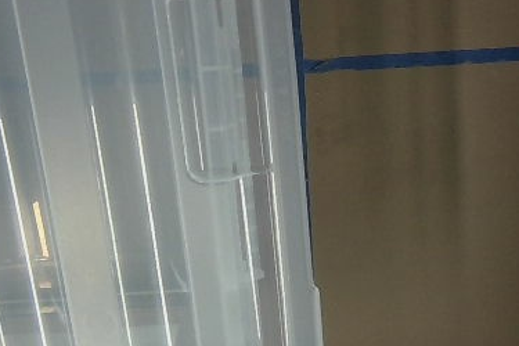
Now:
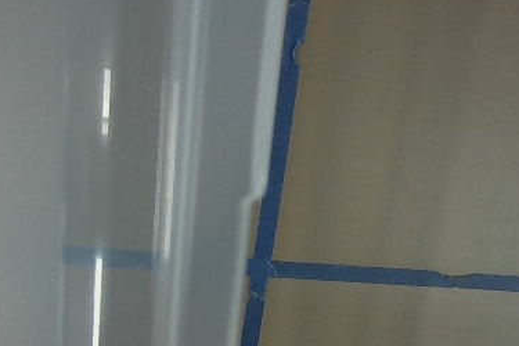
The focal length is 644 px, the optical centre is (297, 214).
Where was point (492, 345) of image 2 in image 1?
out of view
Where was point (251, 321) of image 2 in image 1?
out of view
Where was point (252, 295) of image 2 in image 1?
out of view
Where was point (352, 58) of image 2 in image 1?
out of view
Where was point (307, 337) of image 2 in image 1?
out of view
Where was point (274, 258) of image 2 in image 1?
out of view
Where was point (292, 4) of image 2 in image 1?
out of view
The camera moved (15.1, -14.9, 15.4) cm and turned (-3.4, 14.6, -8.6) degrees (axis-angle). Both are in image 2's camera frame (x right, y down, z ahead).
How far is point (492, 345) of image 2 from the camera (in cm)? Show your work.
In image 1: out of view, so can't triangulate
Estimated depth ≈ 39.4 cm
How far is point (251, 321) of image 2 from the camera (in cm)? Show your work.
In image 1: out of view, so can't triangulate
Estimated depth ≈ 35.4 cm
